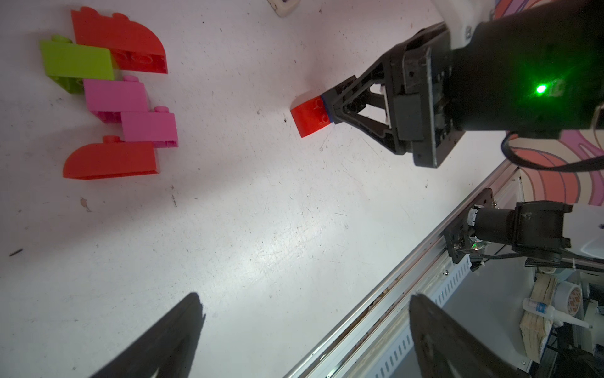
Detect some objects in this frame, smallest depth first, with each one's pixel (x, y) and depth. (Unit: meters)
- lime green toy block: [66, 63]; 0.128 m
- pink toy block: [106, 100]; 0.137 m
- pink toy block: [158, 127]; 0.151 m
- white plastic bottle: [540, 309]; 0.562 m

